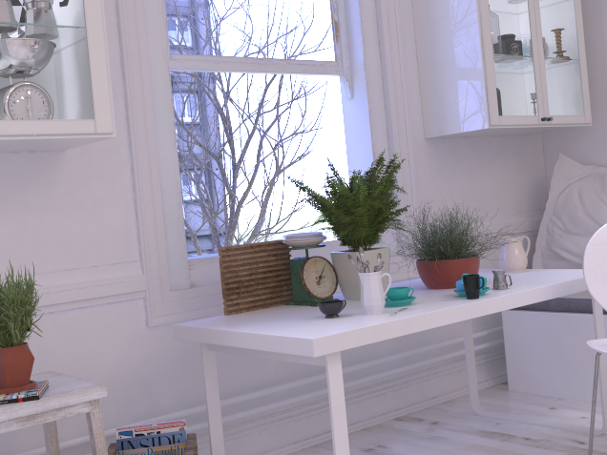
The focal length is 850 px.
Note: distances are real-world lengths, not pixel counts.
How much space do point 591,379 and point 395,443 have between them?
96 cm

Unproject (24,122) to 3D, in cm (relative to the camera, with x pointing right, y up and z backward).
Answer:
(-79, 30, -242)

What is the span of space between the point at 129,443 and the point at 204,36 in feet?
5.40

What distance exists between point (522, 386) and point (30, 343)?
2270 mm

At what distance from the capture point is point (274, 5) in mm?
3679

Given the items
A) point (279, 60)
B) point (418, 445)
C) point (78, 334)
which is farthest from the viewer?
point (279, 60)

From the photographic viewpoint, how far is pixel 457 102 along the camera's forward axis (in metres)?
3.85

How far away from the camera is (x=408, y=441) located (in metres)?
3.38

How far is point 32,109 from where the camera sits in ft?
7.99

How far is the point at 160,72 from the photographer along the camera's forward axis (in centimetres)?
319

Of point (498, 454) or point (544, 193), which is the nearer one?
point (498, 454)

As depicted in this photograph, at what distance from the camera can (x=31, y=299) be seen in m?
2.30

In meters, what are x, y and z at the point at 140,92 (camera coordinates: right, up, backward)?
(-0.59, 0.49, -3.09)

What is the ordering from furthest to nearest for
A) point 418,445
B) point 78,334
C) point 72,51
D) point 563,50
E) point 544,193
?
point 544,193, point 563,50, point 418,445, point 78,334, point 72,51

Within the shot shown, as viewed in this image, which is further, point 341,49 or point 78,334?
point 341,49

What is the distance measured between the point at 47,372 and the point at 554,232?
106 inches

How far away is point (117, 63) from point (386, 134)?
1378 millimetres

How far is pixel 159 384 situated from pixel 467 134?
1916mm

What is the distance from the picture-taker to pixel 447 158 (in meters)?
4.12

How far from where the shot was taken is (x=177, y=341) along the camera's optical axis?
10.4 ft

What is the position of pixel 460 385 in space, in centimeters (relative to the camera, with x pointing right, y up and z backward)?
(75, -76, -407)

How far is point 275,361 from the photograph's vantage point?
343 centimetres
